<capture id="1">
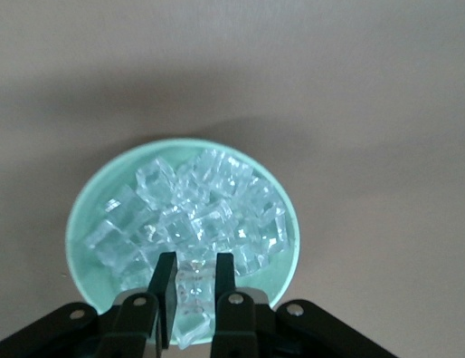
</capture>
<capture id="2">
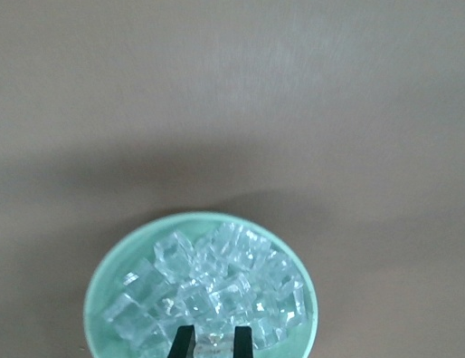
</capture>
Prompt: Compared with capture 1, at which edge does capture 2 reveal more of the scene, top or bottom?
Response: top

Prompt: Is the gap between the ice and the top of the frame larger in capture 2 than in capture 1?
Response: yes

